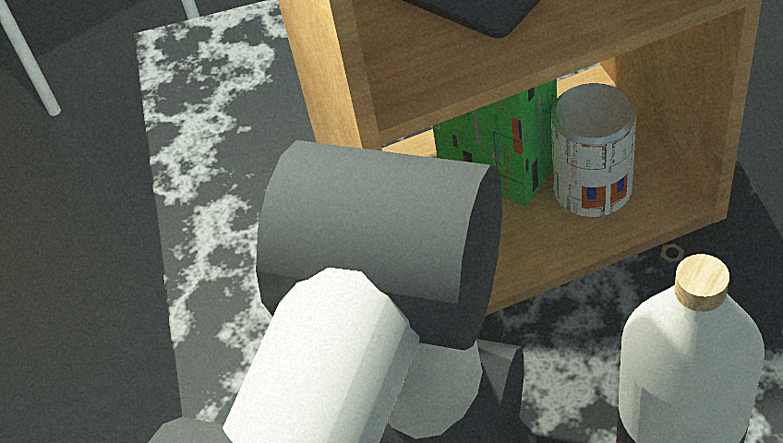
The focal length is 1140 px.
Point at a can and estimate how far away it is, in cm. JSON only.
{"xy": [593, 149], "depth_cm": 98.9}
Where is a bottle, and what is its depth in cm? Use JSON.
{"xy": [689, 362], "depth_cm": 68.6}
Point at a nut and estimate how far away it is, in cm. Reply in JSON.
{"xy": [674, 251], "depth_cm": 104.5}
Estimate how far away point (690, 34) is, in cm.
96.2
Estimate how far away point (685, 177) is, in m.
1.084
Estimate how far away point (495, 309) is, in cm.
103.3
